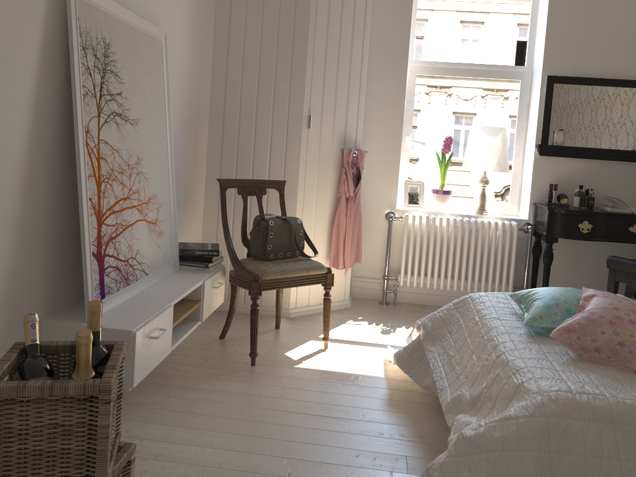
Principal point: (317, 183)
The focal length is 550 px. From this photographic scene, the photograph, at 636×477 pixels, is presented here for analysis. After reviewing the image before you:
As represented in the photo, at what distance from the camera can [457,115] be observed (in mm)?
4236

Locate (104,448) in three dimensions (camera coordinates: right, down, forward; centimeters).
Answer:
(-48, 60, 123)

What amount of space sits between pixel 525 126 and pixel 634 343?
282cm

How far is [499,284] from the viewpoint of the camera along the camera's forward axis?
12.8ft

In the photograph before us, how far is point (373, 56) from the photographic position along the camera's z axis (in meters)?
4.03

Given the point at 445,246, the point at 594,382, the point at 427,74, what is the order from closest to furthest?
the point at 594,382 → the point at 445,246 → the point at 427,74

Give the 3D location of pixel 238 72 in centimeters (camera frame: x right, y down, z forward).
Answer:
(-50, -70, 349)

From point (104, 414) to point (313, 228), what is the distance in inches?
95.5

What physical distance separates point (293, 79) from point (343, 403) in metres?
1.95

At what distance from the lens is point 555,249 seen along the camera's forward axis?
3.96m

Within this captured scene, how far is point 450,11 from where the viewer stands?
13.9 feet

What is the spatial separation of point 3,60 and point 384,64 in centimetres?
286

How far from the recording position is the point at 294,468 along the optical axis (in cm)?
187

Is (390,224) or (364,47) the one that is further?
(390,224)

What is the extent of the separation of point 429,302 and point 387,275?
15.5 inches

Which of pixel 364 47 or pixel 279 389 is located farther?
pixel 364 47

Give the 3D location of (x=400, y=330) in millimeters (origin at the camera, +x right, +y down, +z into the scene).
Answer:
(519, 923, 3432)

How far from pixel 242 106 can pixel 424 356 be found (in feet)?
6.21

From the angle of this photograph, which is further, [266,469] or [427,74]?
[427,74]

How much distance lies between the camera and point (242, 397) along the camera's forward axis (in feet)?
7.77

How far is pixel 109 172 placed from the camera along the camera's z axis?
206 cm

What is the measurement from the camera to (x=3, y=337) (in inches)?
66.1

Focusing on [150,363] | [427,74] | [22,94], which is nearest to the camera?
[22,94]
